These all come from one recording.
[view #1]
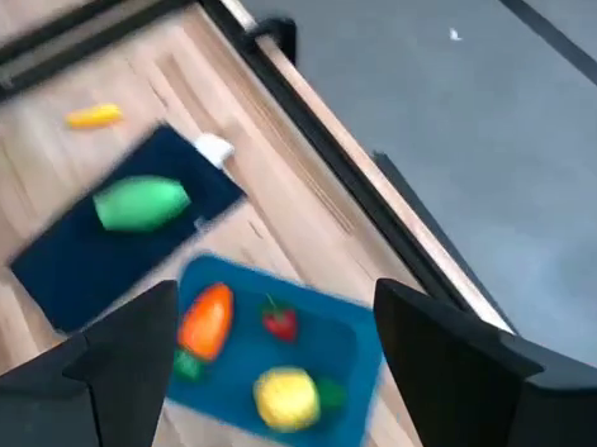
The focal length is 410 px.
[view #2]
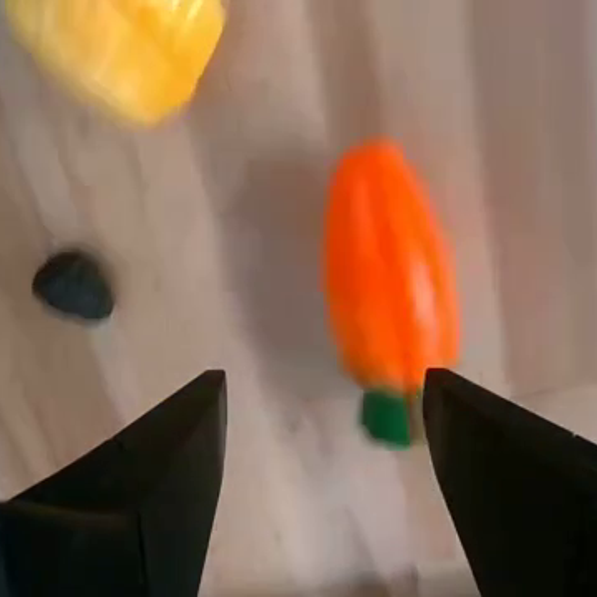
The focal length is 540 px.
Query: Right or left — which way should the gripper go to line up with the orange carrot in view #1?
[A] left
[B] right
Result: [A] left
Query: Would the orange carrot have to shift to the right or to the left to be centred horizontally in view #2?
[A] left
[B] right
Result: [A] left
